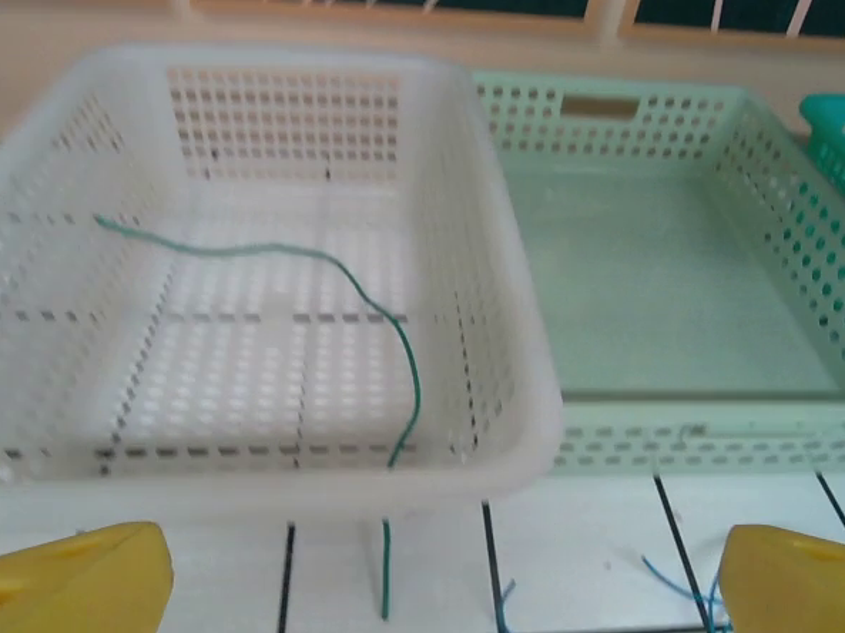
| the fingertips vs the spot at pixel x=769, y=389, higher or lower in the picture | Lower. |
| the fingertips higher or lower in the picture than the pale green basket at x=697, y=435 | Lower. |
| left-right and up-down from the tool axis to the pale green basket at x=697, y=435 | 12.2 centimetres to the right and 8.5 centimetres down. |
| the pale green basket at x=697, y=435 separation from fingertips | 21.3 centimetres. |
